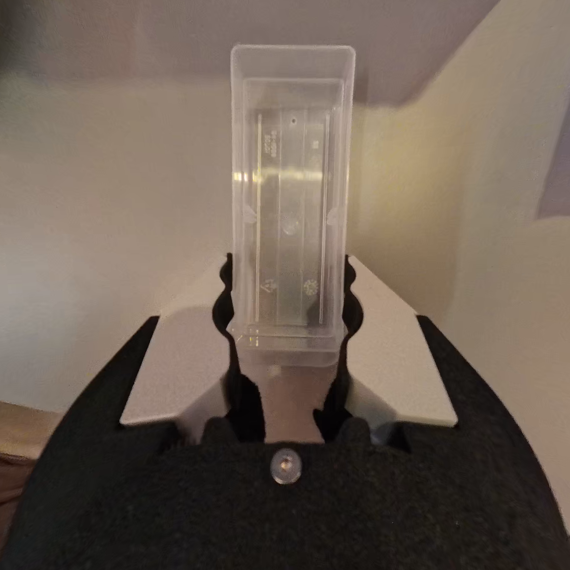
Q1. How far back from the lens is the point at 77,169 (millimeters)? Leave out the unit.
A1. 173

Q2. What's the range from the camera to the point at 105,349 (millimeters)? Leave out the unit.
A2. 183

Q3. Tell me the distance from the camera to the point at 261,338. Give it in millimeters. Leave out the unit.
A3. 156

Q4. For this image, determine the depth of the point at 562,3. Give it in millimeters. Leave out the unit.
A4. 139

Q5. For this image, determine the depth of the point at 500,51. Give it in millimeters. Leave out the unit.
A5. 145

